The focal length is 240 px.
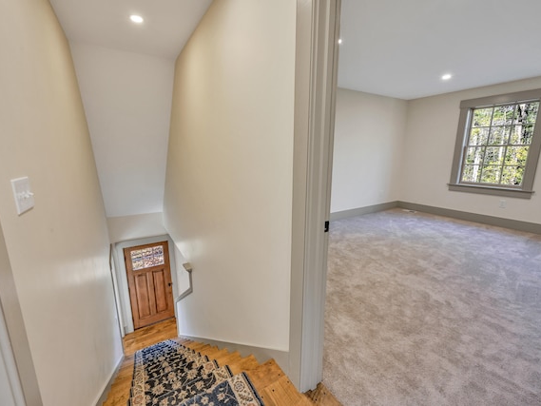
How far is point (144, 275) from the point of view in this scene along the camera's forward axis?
521cm

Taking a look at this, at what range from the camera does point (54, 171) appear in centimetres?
143

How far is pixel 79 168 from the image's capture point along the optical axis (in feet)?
6.88

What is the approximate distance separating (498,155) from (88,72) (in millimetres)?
6434

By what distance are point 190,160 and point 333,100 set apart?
202 centimetres

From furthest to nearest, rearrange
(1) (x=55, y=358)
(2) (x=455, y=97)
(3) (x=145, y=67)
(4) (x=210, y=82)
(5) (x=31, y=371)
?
(2) (x=455, y=97) > (3) (x=145, y=67) > (4) (x=210, y=82) > (1) (x=55, y=358) > (5) (x=31, y=371)

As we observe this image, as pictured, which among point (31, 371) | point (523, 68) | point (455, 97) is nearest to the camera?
point (31, 371)

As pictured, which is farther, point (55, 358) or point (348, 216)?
point (348, 216)

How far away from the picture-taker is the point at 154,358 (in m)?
2.95

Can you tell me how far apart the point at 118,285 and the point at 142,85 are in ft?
13.4

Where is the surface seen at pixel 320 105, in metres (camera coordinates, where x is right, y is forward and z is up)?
(0.20, 0.97, 0.39)

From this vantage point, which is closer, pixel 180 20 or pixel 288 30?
pixel 288 30

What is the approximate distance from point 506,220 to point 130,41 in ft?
20.3

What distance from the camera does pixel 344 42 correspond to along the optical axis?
8.52 ft

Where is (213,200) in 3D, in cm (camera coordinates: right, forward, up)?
(-53, 217, 2)

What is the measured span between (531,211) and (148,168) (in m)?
6.25

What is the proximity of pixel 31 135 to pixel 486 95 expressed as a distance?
6.15 meters

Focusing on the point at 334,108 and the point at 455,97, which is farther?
the point at 455,97

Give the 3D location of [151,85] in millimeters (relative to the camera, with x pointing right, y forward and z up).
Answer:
(-1459, 2884, 1439)

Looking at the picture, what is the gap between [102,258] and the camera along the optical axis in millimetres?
2752

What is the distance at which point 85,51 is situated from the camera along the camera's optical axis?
239 cm

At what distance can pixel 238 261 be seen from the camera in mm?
1810

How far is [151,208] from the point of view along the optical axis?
4.51 metres
